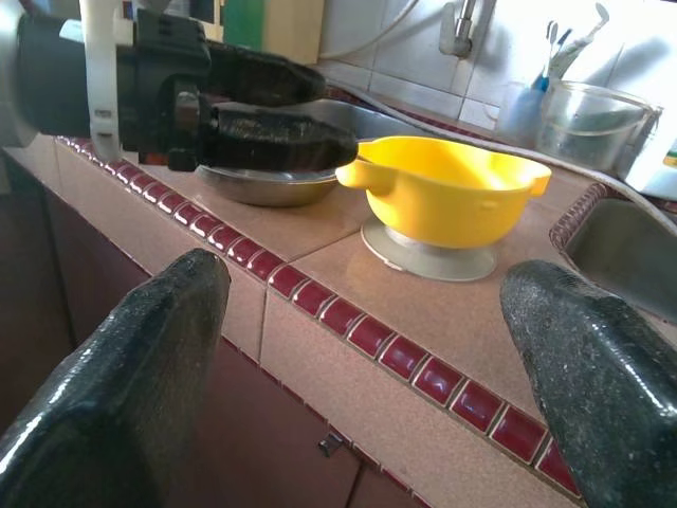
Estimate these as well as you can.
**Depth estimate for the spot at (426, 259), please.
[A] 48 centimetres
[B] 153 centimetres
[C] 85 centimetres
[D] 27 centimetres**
D

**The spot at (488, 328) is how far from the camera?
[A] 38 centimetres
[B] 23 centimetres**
B

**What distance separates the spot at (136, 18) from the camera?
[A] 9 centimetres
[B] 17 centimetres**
B

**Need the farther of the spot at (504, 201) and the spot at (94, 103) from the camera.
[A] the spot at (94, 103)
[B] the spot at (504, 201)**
B

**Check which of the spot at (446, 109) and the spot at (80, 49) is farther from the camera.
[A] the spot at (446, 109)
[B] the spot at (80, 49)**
A

